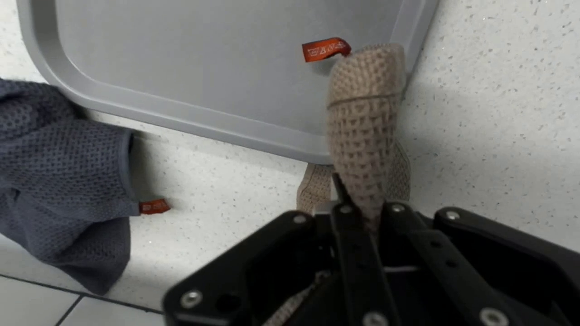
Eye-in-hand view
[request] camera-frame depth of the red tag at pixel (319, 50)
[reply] 24.2 cm.
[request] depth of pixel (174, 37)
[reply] 26.7 cm.
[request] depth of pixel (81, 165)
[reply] 26.8 cm.
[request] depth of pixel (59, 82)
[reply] 27.9 cm.
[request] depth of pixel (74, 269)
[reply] 37.1 cm.
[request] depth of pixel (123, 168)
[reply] 27.8 cm.
